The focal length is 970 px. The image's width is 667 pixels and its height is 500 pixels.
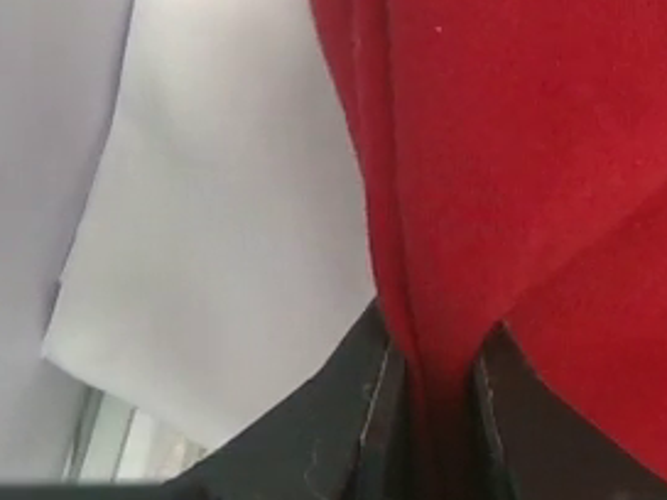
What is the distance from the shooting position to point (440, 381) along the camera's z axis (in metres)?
0.12

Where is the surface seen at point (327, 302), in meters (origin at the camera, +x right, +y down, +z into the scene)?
(-0.001, 0.012, 0.234)

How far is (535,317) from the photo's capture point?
0.488 ft

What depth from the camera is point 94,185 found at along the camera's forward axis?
253mm

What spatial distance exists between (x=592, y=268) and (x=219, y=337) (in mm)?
112

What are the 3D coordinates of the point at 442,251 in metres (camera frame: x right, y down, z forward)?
(0.014, 0.000, 0.121)

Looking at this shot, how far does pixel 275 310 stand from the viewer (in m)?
0.24

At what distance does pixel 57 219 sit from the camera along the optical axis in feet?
0.80

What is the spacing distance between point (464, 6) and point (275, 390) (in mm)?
122

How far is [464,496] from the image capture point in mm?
117

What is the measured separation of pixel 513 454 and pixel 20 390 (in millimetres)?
189

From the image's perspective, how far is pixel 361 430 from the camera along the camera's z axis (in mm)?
92

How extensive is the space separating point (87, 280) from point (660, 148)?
0.15 m

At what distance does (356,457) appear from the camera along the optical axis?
0.281 feet

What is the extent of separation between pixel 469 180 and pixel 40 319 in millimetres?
153

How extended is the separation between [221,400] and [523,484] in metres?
0.17

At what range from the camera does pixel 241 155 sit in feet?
0.78

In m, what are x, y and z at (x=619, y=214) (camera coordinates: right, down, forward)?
(0.045, -0.006, 0.148)
